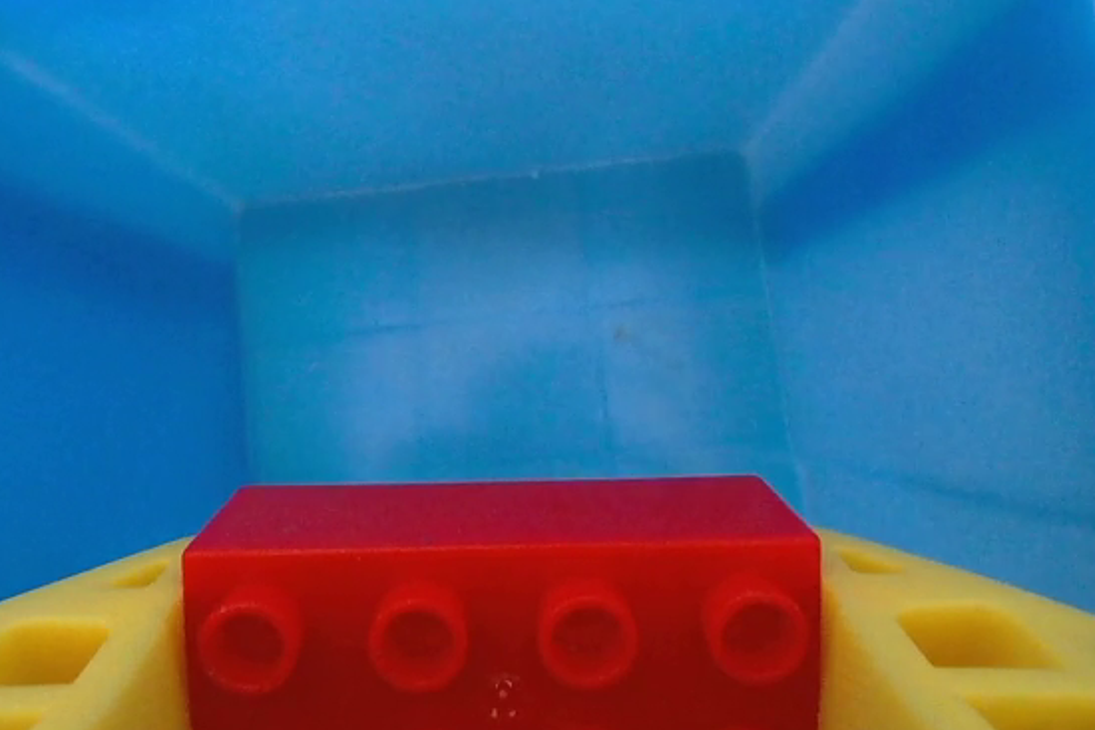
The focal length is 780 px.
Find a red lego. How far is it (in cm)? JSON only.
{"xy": [504, 619], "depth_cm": 7.6}
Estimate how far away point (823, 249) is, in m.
0.147
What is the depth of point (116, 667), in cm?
6.6
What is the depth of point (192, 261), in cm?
16.0
